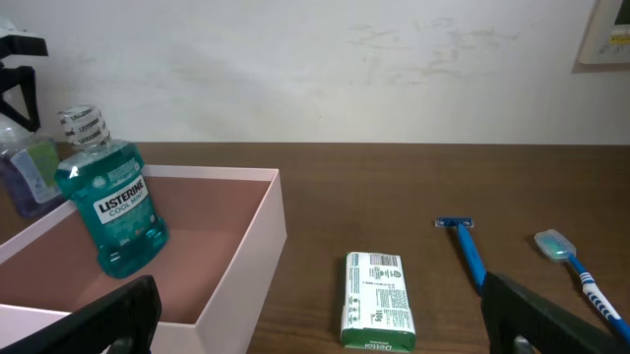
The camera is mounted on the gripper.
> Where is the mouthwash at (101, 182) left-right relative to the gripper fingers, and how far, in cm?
I'd say 19.1 cm left.
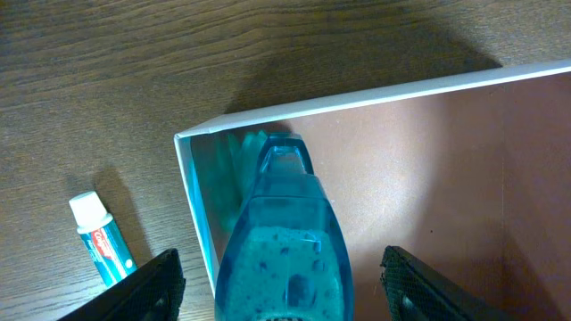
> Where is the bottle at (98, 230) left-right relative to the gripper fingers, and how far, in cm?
I'd say 12.5 cm left.
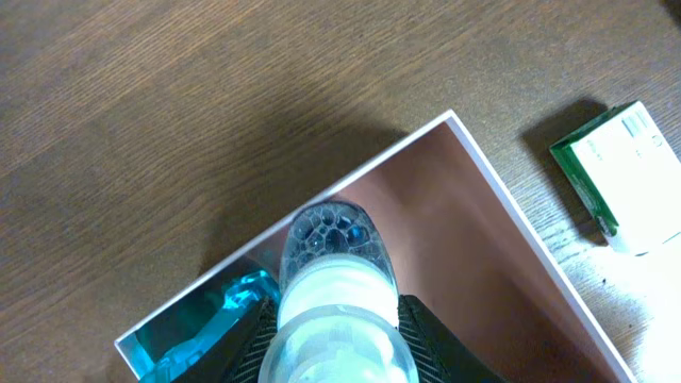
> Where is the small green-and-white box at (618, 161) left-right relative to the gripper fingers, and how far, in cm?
I'd say 17.6 cm right.
